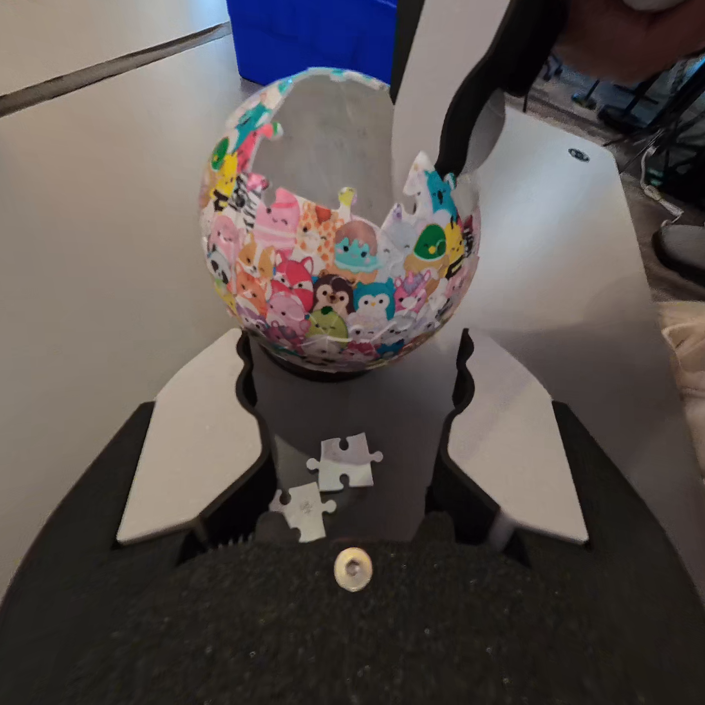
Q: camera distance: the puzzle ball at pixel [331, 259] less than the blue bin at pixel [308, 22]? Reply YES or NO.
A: YES
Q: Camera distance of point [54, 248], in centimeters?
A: Estimated at 20.0 centimeters.
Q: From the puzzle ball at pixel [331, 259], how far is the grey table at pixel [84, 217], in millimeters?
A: roughly 222 millimeters
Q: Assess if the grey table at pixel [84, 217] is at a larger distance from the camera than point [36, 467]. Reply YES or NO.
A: YES
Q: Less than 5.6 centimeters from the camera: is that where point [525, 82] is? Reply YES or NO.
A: NO
